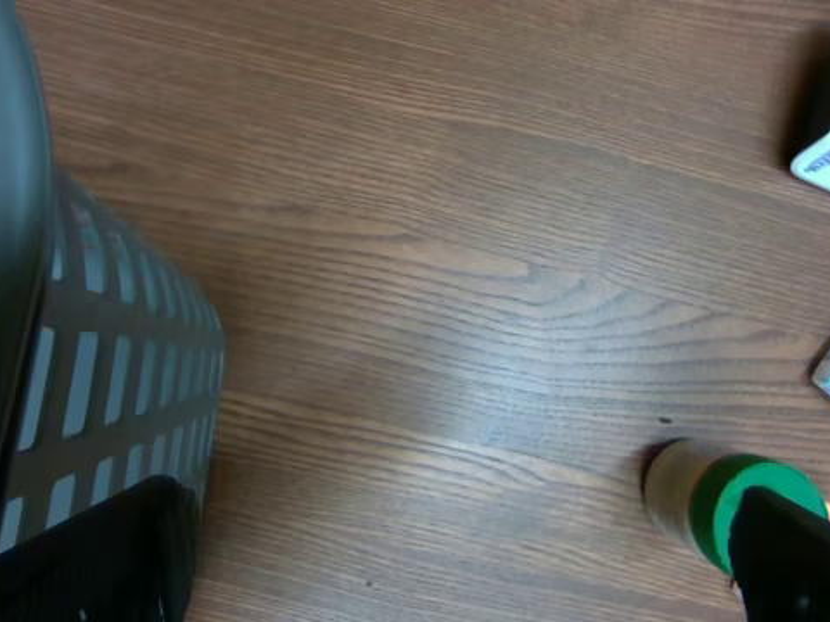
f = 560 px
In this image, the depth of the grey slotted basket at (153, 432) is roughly 8.1 inches.
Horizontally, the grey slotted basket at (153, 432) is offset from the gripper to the left.
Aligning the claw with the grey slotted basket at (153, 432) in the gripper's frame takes 4.5 inches to the left and 2.3 inches down.
